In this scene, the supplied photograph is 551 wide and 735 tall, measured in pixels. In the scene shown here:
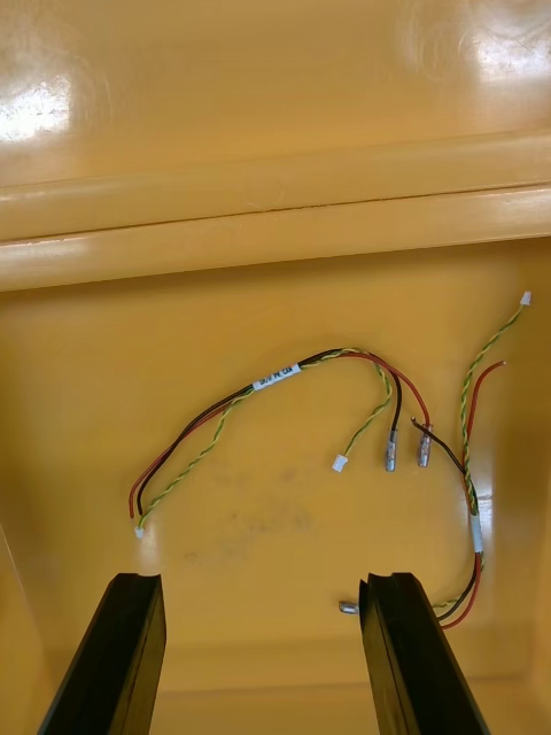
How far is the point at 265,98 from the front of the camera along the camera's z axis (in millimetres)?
183

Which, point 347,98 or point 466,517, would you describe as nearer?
point 347,98

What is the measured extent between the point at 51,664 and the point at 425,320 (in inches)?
12.01

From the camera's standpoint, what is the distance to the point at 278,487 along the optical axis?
240 mm

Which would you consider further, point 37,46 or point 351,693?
point 351,693

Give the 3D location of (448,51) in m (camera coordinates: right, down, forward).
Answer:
(0.072, -0.125, 0.177)

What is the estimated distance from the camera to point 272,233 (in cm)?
13.8

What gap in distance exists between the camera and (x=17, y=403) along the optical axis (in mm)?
227

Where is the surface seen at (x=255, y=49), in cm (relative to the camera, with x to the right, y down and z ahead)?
(-0.4, -12.6, 17.7)

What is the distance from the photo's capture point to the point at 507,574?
0.256 m

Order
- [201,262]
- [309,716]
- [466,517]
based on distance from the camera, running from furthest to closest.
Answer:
[309,716] > [466,517] > [201,262]

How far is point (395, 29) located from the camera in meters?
0.175

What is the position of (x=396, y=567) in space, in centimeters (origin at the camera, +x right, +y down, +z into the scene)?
(7.4, 11.4, 25.6)

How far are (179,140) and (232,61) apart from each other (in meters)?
0.037

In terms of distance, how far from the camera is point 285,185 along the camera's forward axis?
13.5cm

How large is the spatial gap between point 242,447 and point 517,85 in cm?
19.9

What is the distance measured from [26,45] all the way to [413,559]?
0.306m

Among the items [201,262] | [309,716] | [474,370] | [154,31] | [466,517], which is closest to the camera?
[201,262]

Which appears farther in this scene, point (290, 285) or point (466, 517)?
point (466, 517)

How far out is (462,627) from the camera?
26.8cm

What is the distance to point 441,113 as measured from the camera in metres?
0.184

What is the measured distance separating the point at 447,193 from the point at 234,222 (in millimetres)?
64

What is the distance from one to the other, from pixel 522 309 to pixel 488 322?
0.016 metres
